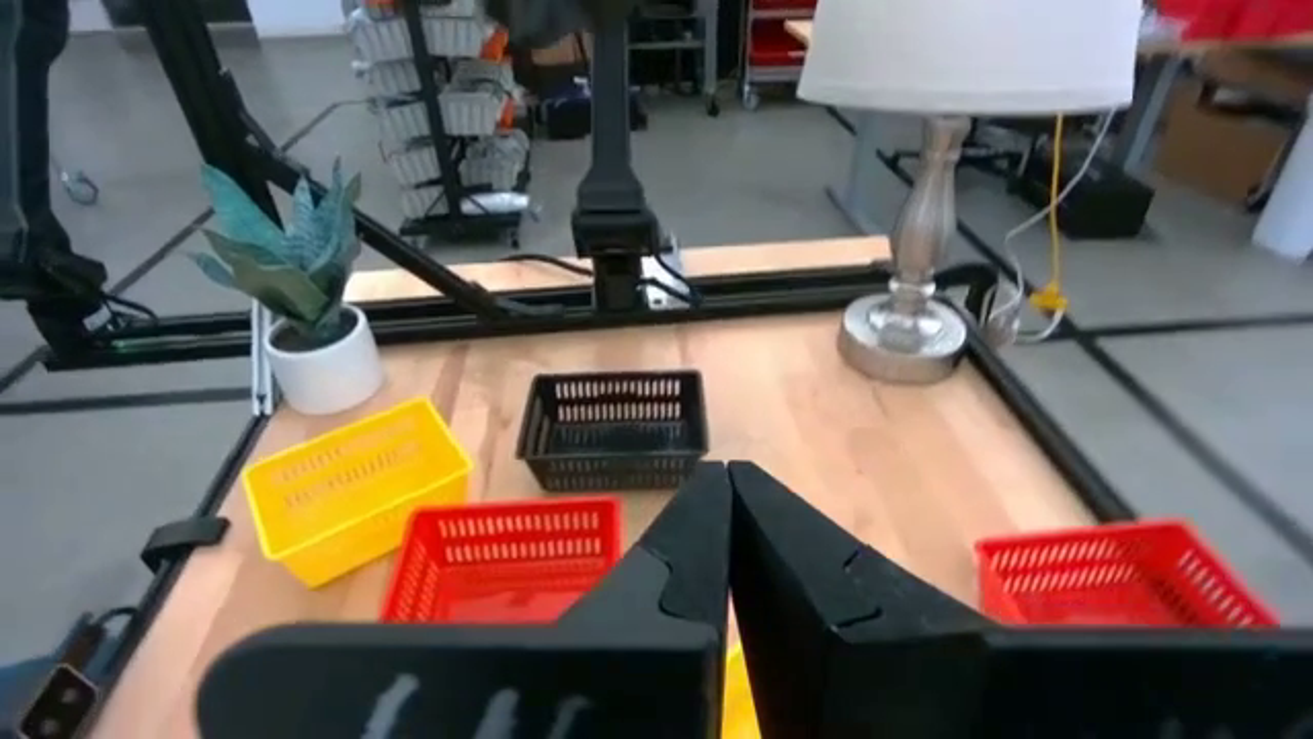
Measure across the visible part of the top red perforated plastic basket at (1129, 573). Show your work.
Actual size ≈ 15.3 cm
Edges: (979, 574), (1234, 574)
Size in the image = 1234 − 979 = 255 px
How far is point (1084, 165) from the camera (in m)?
2.72
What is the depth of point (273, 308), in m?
0.60
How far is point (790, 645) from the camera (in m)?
0.07
